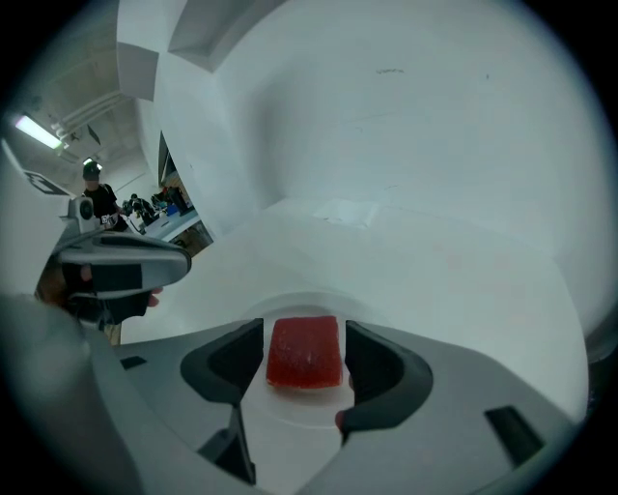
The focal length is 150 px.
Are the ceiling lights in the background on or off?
The ceiling lights are on.
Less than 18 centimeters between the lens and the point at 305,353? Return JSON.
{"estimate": true}
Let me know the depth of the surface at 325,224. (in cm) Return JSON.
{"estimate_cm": 30.9}
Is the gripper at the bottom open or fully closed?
It's partly open, with its black fingers on either side of a red block.
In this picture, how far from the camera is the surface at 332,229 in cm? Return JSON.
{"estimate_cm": 29.1}
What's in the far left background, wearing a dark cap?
a person in a black t-shirt
